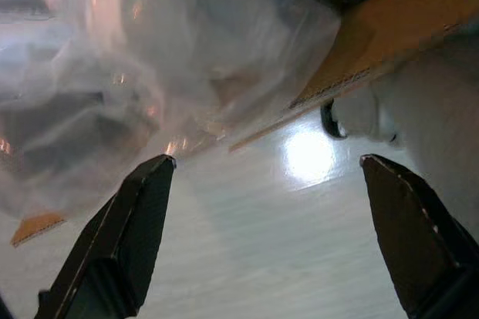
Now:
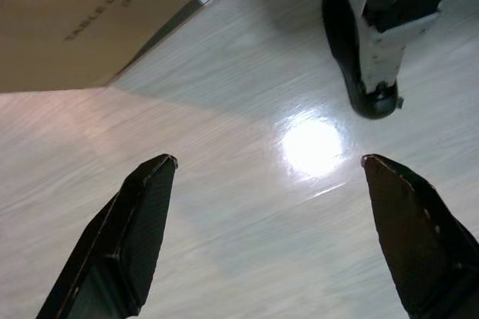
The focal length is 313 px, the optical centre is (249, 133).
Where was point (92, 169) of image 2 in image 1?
hidden
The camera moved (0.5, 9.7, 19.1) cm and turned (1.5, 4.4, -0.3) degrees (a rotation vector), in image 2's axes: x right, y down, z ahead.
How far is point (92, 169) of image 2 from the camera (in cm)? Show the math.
Same point in image 1: hidden, so can't triangulate
Depth ≈ 51.6 cm
